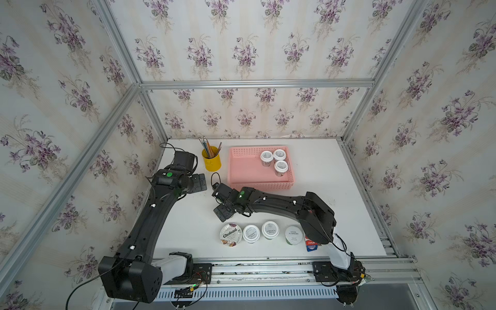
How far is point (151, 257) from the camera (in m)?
0.420
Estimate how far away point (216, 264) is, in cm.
77.8
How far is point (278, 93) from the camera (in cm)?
104.6
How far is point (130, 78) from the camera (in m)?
0.903
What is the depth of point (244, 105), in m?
1.099
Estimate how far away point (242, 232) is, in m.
0.787
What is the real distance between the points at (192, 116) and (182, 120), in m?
0.075
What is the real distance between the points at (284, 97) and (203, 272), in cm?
93.0
